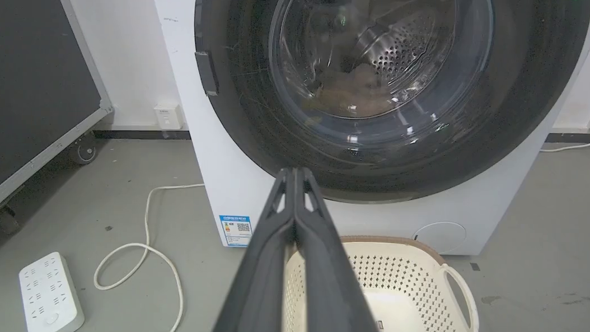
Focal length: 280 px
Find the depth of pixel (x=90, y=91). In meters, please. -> about 1.003 m
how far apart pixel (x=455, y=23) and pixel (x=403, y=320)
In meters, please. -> about 0.541 m
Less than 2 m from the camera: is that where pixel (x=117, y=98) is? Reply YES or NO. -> YES
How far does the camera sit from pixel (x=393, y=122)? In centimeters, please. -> about 47.0 cm
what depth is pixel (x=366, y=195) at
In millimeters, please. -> about 476 mm
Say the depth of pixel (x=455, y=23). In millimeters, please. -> about 364 mm
